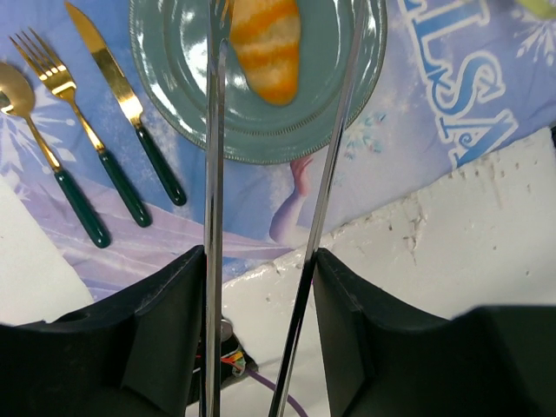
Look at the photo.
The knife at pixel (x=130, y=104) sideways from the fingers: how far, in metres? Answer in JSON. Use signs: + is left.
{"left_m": 0.13}

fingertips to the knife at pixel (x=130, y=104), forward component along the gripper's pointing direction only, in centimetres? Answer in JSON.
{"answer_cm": 19}

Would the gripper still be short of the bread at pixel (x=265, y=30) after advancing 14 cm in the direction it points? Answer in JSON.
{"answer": true}

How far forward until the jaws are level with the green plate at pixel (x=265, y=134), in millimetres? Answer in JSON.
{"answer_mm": 179}

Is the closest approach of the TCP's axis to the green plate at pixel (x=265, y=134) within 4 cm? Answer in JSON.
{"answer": false}

